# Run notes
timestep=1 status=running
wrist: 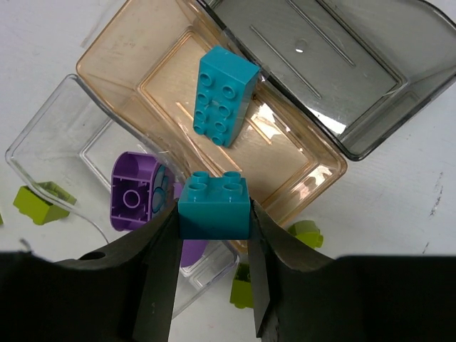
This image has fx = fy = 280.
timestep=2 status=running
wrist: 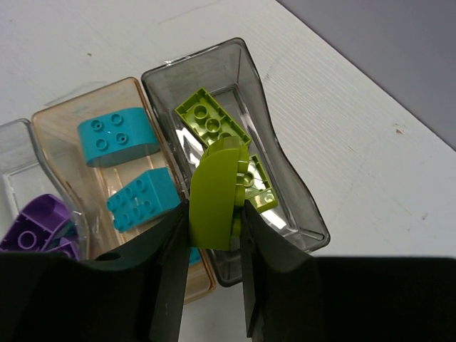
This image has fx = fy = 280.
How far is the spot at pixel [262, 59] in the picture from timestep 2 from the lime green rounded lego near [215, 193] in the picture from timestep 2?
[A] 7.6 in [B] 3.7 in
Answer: A
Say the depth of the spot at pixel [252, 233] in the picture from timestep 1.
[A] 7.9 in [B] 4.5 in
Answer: B
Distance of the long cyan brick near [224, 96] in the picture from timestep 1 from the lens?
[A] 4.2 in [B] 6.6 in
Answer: B
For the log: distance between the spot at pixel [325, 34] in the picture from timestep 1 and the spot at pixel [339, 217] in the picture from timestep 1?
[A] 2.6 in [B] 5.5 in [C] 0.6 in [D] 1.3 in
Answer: B
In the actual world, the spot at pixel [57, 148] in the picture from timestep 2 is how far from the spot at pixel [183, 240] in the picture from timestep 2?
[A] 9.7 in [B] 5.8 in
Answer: B
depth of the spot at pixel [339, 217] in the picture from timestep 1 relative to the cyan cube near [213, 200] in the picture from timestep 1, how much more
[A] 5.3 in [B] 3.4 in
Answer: B
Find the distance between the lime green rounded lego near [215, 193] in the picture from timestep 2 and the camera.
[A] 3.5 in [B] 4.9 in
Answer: B
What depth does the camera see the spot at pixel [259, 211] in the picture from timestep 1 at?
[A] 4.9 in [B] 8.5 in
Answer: A
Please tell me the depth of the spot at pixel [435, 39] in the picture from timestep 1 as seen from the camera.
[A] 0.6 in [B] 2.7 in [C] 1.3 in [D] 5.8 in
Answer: D
